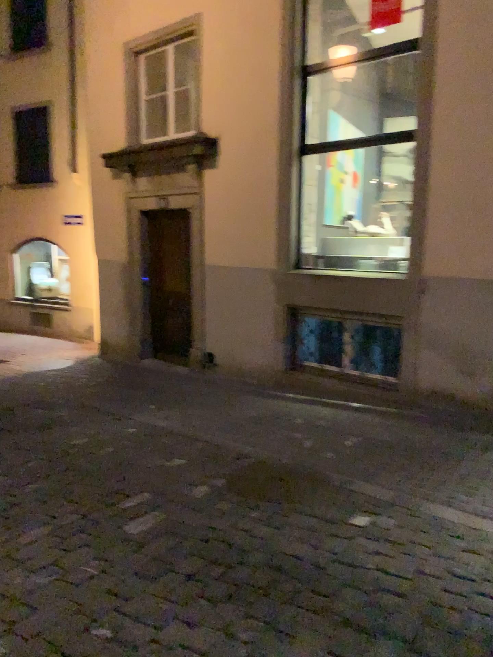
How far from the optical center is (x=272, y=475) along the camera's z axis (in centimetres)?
383

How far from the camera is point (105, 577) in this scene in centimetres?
253

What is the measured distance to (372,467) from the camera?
3.91 meters

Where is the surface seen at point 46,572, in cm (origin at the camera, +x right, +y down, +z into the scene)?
(-94, 119, 258)

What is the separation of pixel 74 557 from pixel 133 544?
297mm

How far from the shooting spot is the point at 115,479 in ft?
12.3

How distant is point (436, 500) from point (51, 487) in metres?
2.49

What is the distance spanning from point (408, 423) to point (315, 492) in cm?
169

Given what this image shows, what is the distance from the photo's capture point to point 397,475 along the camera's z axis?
3.76 m

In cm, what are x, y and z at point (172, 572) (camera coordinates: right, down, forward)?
(-35, 118, 257)

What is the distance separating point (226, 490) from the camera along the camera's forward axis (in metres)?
3.57

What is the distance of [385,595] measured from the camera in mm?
2342

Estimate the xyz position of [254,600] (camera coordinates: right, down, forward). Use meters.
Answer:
(0.04, 1.19, 2.32)

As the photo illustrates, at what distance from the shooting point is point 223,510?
3.26m

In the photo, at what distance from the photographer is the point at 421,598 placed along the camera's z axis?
232 cm
